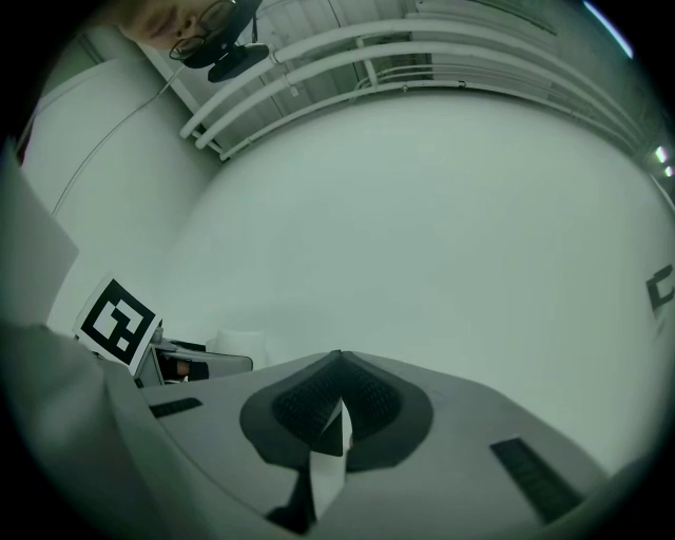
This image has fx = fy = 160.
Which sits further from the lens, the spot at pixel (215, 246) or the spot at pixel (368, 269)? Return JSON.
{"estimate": "spot at pixel (215, 246)"}

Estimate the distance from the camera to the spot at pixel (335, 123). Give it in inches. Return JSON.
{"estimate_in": 26.8}

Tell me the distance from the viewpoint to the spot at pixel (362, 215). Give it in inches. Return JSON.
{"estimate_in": 13.2}

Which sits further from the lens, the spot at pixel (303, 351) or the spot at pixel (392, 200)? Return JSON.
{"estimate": "spot at pixel (392, 200)"}

